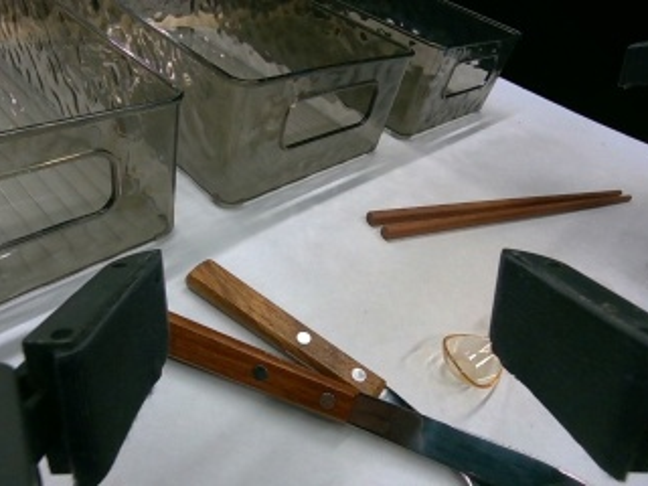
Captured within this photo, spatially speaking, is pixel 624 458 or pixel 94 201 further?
pixel 94 201

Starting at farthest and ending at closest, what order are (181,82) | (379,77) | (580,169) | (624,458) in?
(580,169) → (379,77) → (181,82) → (624,458)

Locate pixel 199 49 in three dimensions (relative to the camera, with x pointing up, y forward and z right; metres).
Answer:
(0.184, 0.409, -0.118)

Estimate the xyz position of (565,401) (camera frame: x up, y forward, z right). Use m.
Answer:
(-0.027, 0.076, 0.040)

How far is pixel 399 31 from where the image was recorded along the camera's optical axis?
1.089ft

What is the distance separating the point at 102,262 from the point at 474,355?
0.593 feet

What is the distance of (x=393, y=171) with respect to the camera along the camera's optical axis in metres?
0.329

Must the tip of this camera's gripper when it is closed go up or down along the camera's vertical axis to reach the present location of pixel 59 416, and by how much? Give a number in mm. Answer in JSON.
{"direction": "down", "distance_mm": 17}

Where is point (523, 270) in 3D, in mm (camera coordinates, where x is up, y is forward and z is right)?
(-5, 82, 36)

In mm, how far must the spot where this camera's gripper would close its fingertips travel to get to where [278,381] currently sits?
70

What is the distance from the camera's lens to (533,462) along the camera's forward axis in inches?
6.80

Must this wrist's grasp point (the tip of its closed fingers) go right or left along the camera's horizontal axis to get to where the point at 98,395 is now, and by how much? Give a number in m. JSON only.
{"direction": "left", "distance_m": 0.036}

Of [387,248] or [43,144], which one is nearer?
[43,144]

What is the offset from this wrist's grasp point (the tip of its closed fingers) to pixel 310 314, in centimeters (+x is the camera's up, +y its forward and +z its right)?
(-2.6, 9.4, -0.9)

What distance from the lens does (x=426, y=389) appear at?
0.193 meters

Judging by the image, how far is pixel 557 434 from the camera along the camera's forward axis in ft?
0.634

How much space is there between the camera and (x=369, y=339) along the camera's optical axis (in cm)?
20.7

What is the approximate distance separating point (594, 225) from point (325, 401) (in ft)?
0.907

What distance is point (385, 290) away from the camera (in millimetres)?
233

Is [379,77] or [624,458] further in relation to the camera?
[379,77]

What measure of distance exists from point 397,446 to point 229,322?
85mm

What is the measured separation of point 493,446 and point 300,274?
0.113 m

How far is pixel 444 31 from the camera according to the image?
0.448 meters

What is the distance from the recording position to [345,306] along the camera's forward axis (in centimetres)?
21.8

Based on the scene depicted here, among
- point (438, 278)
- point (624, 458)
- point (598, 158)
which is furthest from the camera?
point (598, 158)

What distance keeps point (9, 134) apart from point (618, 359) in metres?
0.163

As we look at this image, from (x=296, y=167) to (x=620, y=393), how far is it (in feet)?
0.741
